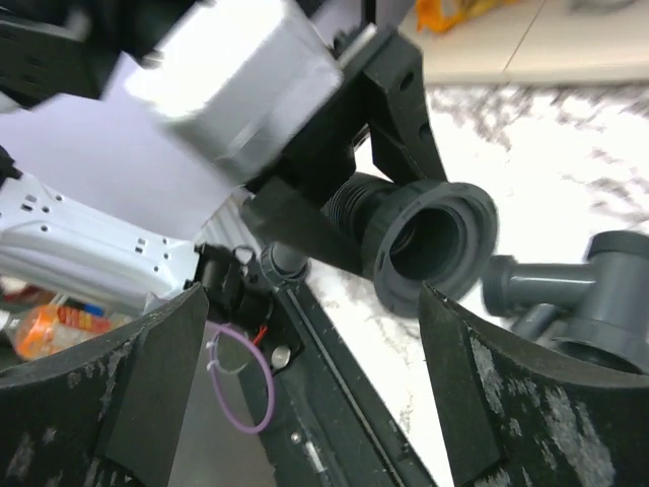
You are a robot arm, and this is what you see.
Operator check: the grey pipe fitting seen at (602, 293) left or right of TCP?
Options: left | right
right
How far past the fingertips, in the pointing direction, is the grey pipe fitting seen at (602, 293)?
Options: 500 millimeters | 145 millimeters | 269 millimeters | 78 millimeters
78 millimeters
